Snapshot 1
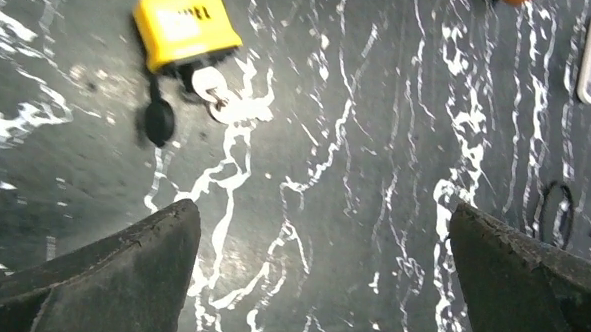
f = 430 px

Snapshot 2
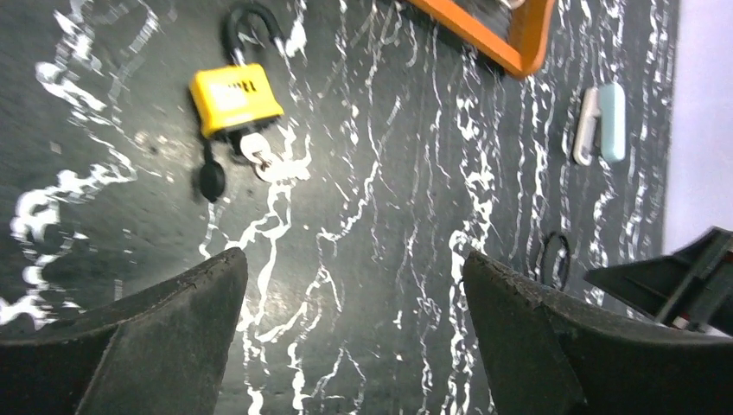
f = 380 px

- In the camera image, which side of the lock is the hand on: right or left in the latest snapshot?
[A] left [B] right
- B
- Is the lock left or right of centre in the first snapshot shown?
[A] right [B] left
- B
